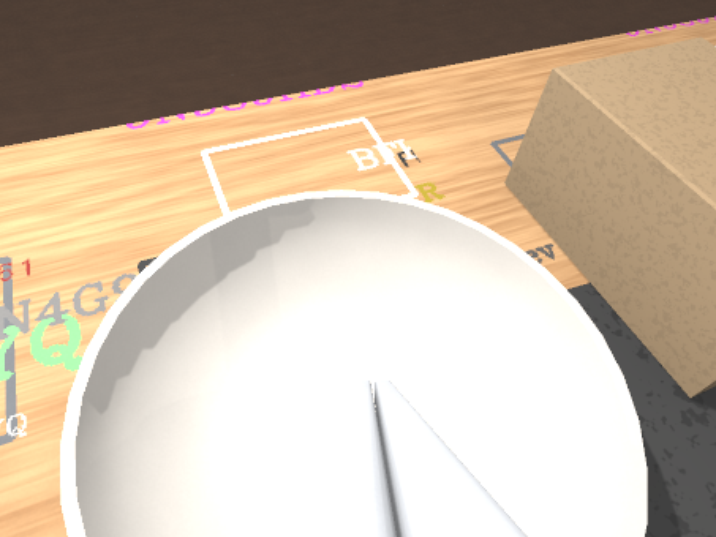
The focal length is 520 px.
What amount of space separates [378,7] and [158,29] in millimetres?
868

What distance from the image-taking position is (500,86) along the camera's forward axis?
0.867 feet

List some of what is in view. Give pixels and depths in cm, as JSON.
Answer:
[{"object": "bowl", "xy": [274, 373], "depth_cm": 15.3}, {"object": "box", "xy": [693, 204], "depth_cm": 14.5}]

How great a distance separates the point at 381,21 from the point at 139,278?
2.136m

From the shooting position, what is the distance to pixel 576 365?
14.1cm

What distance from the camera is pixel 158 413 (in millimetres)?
134

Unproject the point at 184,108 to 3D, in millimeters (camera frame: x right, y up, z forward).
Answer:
(-547, 503, 1598)

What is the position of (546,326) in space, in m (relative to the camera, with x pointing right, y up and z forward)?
(0.053, -0.016, 0.150)

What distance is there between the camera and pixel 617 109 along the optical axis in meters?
0.163

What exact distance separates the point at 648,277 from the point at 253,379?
4.96 inches

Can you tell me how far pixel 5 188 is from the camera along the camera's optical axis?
7.63 inches

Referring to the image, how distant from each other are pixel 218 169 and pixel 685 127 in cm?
16.4

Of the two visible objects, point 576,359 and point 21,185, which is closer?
point 576,359

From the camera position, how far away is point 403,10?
2.099 meters

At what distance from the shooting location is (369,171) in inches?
8.54

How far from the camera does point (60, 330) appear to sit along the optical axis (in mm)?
160
